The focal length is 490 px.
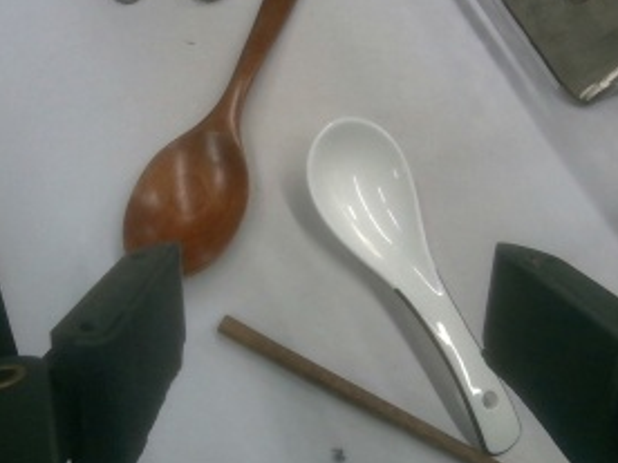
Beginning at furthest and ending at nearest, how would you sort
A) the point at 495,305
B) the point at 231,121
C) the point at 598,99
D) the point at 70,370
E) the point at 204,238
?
the point at 598,99 → the point at 231,121 → the point at 204,238 → the point at 495,305 → the point at 70,370

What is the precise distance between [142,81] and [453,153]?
140 millimetres

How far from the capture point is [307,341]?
0.590 feet

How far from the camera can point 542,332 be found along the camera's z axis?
8.1 centimetres

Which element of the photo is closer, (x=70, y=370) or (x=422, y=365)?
(x=70, y=370)

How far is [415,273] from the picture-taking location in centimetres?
18.2

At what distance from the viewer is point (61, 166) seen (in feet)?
0.61

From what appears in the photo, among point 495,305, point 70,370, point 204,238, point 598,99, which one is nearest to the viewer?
point 70,370

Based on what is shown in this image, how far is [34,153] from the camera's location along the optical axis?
0.614ft

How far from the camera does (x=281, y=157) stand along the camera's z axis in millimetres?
205

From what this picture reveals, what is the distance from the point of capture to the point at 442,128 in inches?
8.81

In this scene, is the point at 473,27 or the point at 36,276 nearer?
the point at 36,276

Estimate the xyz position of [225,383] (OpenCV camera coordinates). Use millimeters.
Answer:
(-30, 54, 170)

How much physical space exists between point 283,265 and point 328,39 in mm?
114

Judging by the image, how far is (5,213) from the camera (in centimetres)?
17.7

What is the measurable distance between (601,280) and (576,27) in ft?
0.37

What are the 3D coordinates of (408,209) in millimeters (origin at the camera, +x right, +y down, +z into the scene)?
(39, -9, 192)

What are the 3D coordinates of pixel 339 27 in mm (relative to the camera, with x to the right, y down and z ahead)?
(14, -97, 235)

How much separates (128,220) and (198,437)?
0.08m

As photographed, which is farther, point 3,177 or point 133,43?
point 133,43

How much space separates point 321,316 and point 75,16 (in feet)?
0.56

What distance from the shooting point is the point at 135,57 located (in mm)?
210

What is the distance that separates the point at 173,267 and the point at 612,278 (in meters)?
0.20
